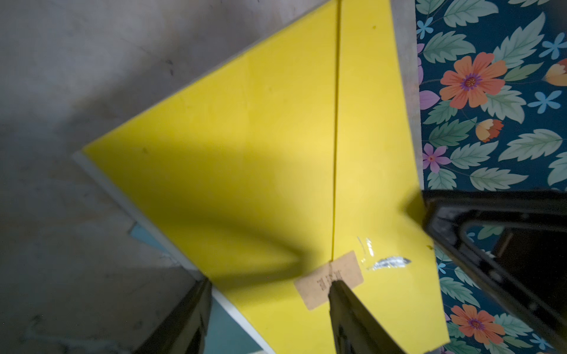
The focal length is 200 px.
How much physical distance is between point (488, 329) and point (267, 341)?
63.0 centimetres

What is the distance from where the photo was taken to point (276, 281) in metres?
0.10

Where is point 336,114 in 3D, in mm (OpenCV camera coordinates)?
(25, -24, 80)

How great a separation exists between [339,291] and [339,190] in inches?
1.59

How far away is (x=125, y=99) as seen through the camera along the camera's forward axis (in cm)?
7.6

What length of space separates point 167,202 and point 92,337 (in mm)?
51

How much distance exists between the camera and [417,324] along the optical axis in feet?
0.45

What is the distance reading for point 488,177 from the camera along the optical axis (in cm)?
38.9

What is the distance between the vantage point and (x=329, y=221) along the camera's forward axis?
0.314 ft

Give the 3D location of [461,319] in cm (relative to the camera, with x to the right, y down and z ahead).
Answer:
(45.2, 32.0, 47.6)

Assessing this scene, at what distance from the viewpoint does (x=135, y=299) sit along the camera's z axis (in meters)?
0.08

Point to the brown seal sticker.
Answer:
(329, 279)

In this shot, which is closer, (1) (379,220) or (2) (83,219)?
(2) (83,219)

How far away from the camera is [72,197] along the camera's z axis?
67mm

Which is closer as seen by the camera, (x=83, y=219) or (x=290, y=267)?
(x=83, y=219)

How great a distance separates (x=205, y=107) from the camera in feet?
0.23

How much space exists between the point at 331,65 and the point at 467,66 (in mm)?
476
